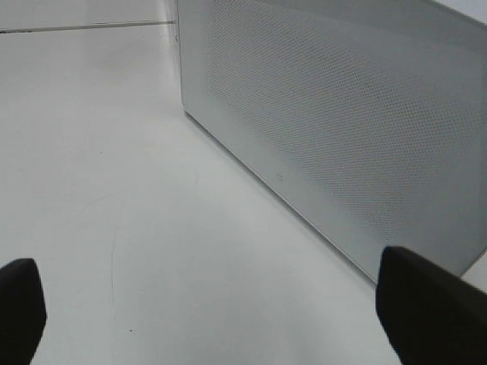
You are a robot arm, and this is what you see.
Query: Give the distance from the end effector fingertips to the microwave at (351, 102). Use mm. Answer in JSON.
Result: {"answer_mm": 232}
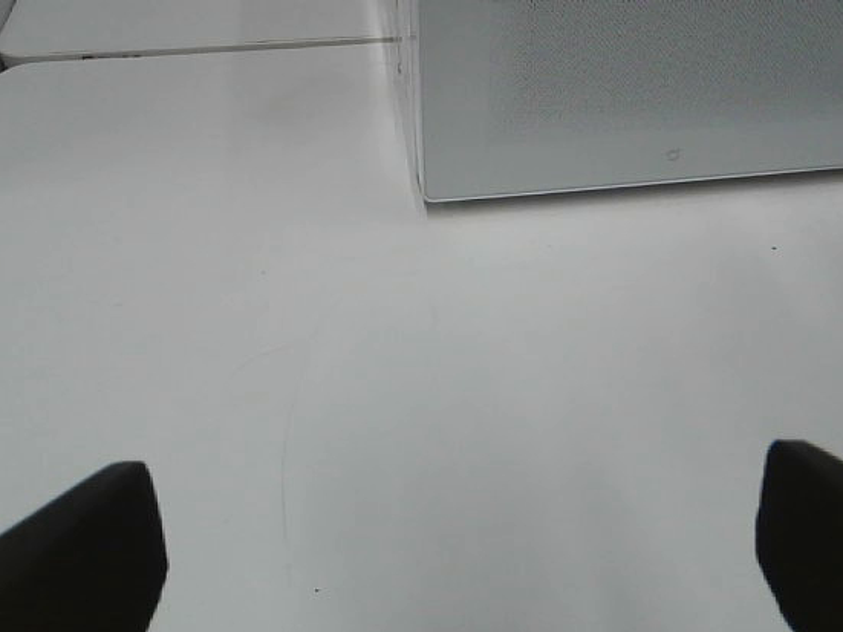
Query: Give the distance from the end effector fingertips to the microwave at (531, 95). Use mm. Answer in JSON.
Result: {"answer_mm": 395}
